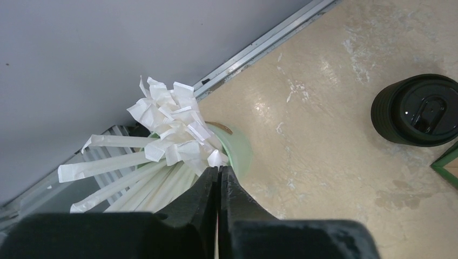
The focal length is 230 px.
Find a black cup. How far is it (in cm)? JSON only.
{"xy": [414, 110], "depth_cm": 27.2}
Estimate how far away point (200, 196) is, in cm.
9.2
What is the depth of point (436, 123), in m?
0.267
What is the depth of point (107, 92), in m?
0.303
